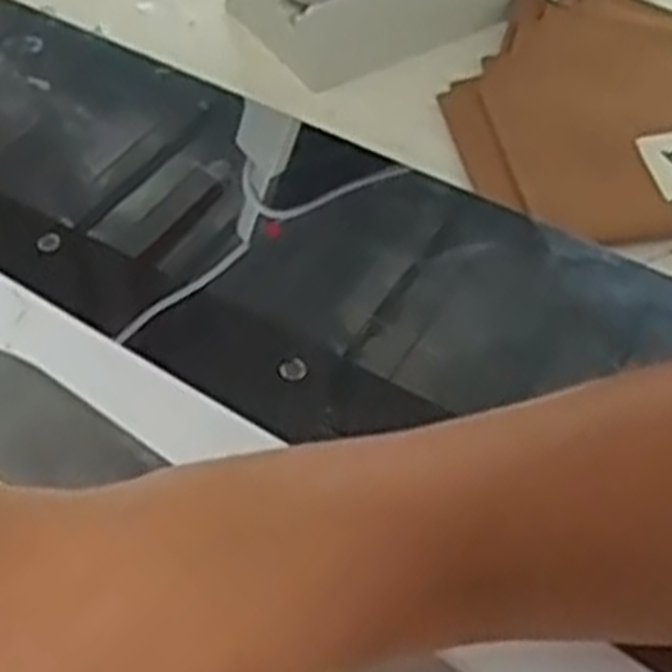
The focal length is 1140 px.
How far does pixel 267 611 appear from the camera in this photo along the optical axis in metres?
0.269

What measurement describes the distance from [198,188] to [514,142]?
151mm

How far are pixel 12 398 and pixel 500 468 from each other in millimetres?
208

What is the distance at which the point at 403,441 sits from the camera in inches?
11.62

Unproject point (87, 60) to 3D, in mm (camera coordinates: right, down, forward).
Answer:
(-123, -137, 551)

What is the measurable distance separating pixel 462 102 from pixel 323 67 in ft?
0.244

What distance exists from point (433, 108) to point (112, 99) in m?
0.159

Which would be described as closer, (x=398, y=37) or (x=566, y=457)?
(x=566, y=457)

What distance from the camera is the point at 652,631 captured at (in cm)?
32.3

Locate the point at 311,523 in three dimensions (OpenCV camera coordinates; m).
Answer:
(-0.006, 0.043, 0.276)

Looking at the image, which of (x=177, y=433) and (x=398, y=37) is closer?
(x=177, y=433)

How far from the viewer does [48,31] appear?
56.4 centimetres

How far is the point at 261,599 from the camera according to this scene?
0.885 ft

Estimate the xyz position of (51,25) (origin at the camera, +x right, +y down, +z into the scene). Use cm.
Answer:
(-14.6, -15.9, 56.7)

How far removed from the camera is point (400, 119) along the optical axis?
56.1 cm

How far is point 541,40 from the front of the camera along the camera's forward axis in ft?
1.932

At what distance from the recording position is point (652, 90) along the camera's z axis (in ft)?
1.825

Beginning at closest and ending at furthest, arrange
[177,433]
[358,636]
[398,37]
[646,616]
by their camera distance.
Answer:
[358,636] < [646,616] < [177,433] < [398,37]

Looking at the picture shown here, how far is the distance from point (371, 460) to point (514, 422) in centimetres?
3.9

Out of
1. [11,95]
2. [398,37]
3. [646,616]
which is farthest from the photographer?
[398,37]

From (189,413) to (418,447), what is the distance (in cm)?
14.6

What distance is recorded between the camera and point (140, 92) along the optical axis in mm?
536
